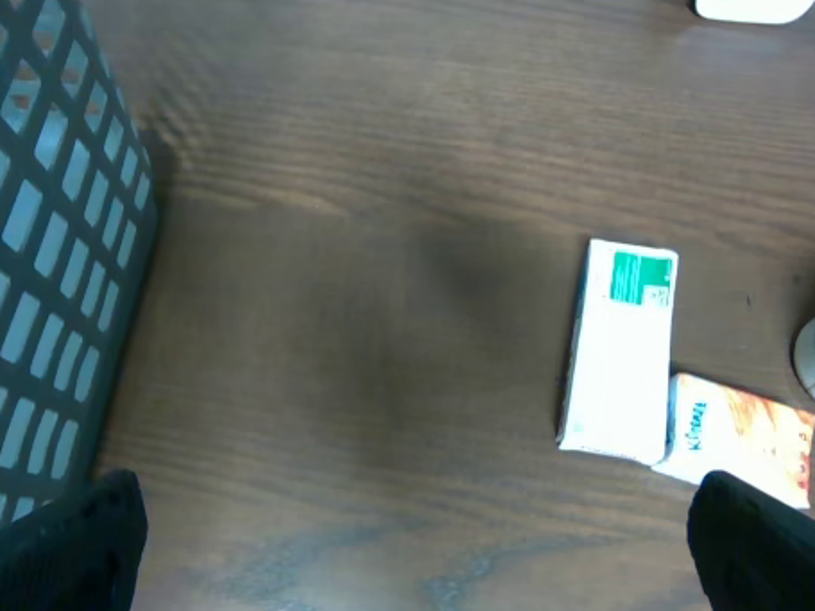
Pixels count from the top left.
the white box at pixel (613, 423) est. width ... 5.1 centimeters
